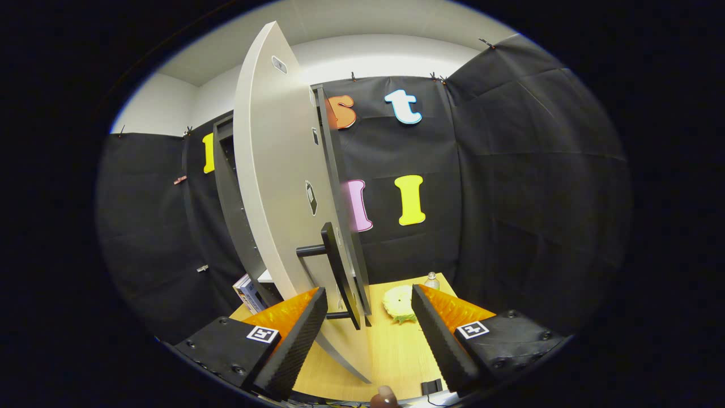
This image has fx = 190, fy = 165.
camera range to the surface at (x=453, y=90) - 30.0 inches
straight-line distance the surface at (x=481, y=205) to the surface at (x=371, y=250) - 26.5 inches
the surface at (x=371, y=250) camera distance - 40.5 inches
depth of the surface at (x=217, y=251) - 34.0 inches
